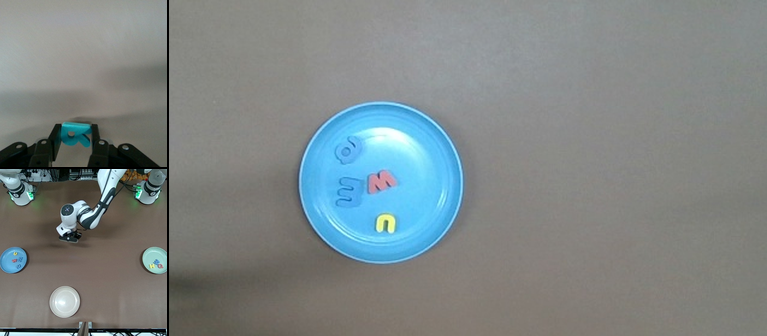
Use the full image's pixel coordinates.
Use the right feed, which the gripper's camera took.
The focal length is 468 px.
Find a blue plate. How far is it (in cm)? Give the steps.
Pixel: (421, 163)
Endpoints: (299, 183), (463, 183)
Apparent size = 463 - 299 = 164 px
Real size: about 19.8 cm
Depth = focal length * real size / apparent size = 468 * 19.8 / 164 = 56.5 cm
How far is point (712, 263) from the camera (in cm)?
64.6
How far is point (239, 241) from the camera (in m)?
0.590
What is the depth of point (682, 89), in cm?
58.6
